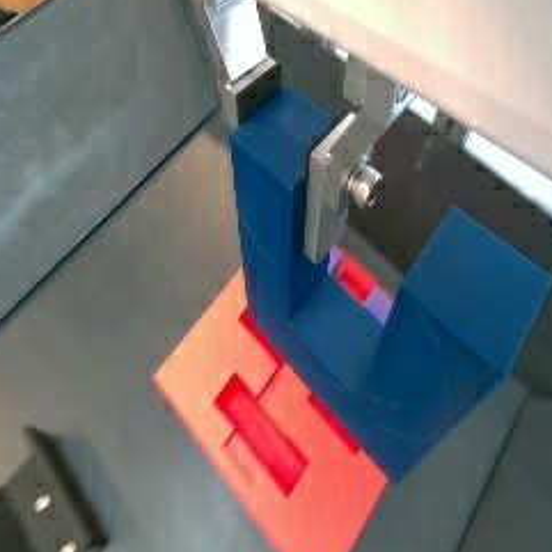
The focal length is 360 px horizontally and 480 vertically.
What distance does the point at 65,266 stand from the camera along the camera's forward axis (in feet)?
1.62

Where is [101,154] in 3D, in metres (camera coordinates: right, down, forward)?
(-0.252, -0.132, 0.510)

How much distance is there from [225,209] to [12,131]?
0.940 feet

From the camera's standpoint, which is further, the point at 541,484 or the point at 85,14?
the point at 85,14

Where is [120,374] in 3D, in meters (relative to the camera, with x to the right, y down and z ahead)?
(-0.194, 0.092, 0.438)

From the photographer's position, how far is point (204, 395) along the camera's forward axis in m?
0.37

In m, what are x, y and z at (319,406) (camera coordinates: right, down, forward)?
(0.046, 0.104, 0.380)

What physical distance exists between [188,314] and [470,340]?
16.04 inches

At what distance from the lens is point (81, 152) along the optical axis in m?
0.50

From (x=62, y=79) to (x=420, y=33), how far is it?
1.807 feet

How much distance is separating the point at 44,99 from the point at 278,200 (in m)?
0.49

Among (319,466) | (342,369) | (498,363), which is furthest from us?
(319,466)

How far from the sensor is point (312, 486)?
1.117 feet

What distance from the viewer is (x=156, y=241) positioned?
50.7cm

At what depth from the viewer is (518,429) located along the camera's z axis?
400 mm

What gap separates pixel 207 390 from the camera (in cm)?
37.5

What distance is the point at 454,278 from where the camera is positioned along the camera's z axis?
0.333 ft

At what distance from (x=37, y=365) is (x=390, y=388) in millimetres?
468

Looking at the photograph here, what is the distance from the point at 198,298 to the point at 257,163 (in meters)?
0.37

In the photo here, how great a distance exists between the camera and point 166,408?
42.2 cm

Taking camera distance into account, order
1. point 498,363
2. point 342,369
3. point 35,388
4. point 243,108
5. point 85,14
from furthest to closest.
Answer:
1. point 85,14
2. point 35,388
3. point 342,369
4. point 243,108
5. point 498,363

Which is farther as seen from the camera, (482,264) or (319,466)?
(319,466)

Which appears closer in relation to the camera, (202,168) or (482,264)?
(482,264)
